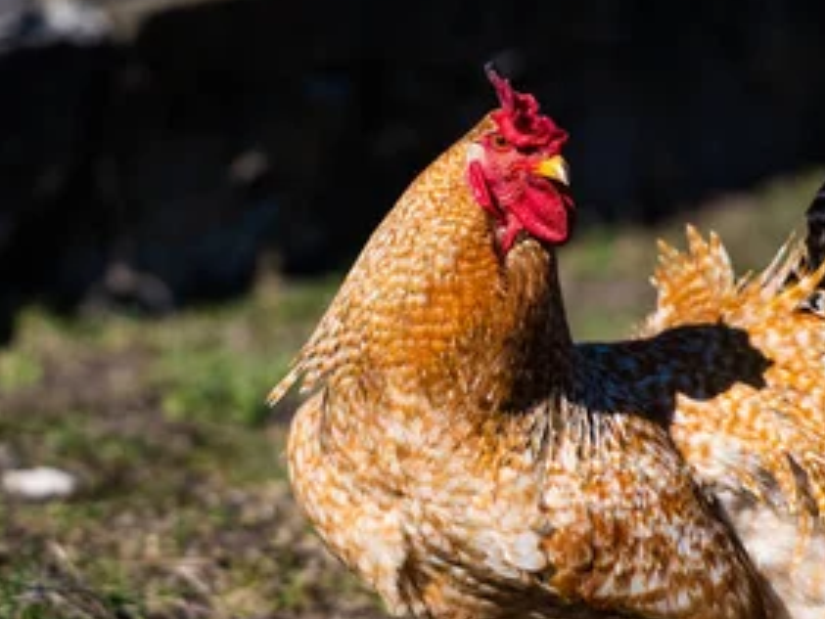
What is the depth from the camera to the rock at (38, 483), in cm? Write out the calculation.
Edges: (0, 482), (77, 482)
Actual size parallel to the image plane ≈ 22.0 cm
Apparent size = 77 - 0 = 77 px
Focal length ≈ 2080 px
Depth = focal length * actual size / apparent size = 2080 * 22.0 / 77 = 594.3 cm
